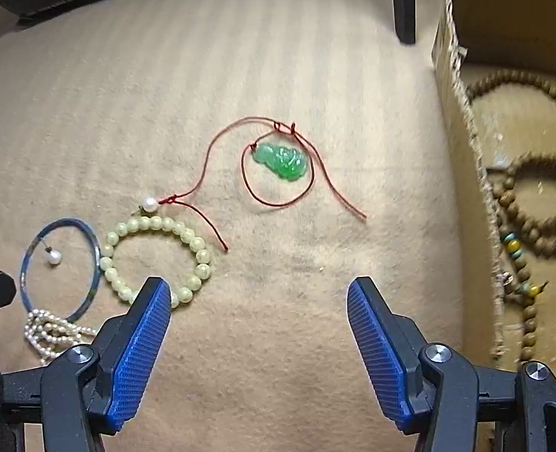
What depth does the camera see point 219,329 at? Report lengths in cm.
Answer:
16.8 cm.
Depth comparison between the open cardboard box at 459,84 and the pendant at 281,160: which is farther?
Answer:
The pendant.
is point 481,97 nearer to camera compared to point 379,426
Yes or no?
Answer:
No.
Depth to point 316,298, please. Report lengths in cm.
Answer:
16.6 cm.
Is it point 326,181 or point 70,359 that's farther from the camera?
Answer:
Point 326,181.
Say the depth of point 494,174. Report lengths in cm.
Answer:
16.2 cm.
